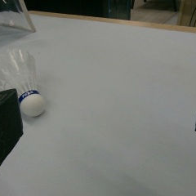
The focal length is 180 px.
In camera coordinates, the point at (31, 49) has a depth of 35 cm.
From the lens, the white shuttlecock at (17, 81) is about 20 cm away.
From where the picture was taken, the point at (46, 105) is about 21 cm away.
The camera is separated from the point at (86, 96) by 22 cm.
